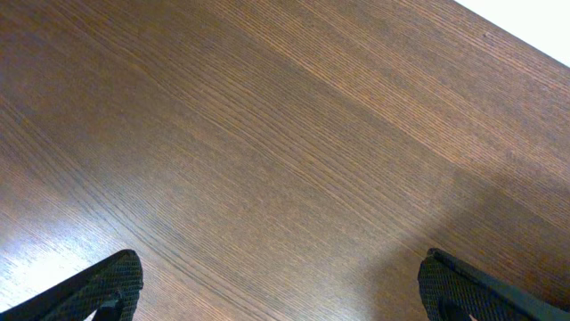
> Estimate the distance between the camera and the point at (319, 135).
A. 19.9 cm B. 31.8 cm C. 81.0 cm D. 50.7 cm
B
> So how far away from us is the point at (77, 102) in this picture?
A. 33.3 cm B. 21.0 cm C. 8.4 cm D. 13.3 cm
A
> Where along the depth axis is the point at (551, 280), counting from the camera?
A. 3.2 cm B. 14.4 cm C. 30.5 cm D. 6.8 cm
C
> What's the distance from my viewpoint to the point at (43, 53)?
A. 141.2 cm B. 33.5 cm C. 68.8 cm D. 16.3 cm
B
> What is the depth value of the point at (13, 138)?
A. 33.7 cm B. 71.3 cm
A
